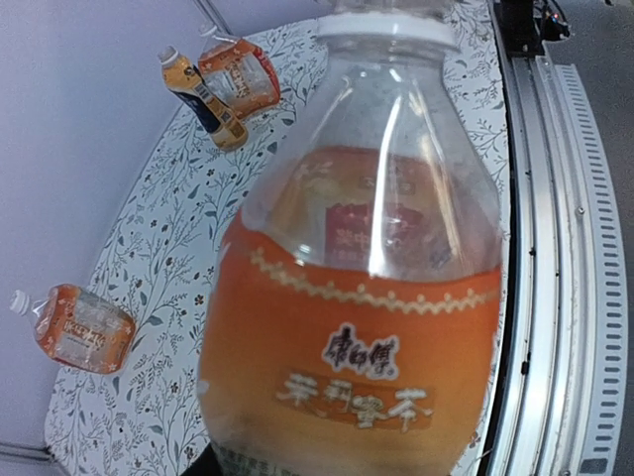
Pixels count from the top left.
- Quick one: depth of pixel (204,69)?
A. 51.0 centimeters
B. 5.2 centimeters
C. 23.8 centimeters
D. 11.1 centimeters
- A
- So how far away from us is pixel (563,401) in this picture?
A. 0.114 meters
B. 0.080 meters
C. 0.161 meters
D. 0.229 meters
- D
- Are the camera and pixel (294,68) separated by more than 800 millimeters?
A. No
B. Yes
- A
